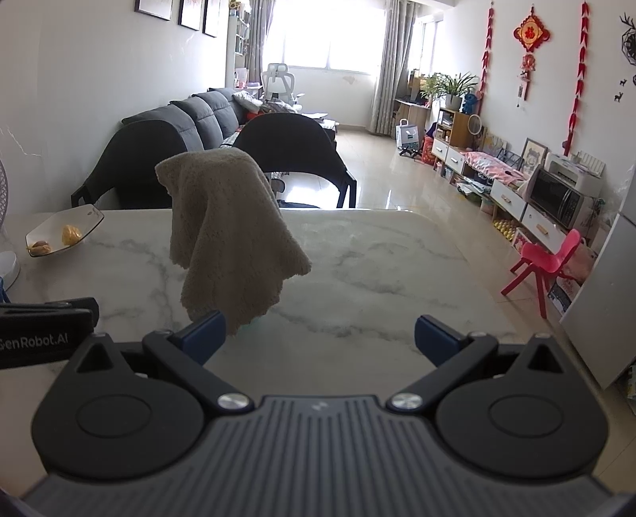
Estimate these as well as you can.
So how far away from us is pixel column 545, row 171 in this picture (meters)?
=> 1.477m
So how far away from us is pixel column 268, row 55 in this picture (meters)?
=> 3.632m
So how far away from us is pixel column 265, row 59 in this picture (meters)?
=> 3.652m
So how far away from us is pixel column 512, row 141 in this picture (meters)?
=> 2.107m
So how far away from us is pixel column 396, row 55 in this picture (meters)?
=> 3.697m
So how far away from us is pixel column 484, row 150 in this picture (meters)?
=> 2.518m
